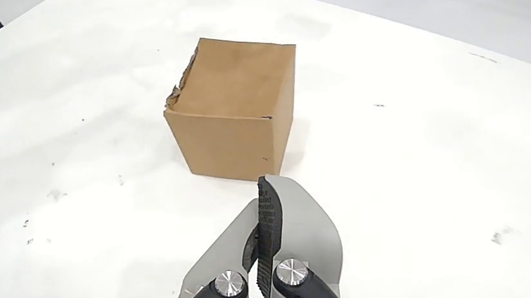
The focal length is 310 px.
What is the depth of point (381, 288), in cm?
22.3
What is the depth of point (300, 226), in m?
0.099
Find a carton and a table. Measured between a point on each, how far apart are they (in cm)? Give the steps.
Carton: at (233, 119), depth ≈ 21.7 cm
Table: at (456, 185), depth ≈ 26.2 cm
Gap across the image ≈ 19.3 cm
Depth gap = 26.2 - 21.7 = 4.5 cm
Straight-line distance = √(gap across the image² + depth gap²) = √(19.3² + 4.5²) = 19.8 cm
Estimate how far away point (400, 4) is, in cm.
158.3
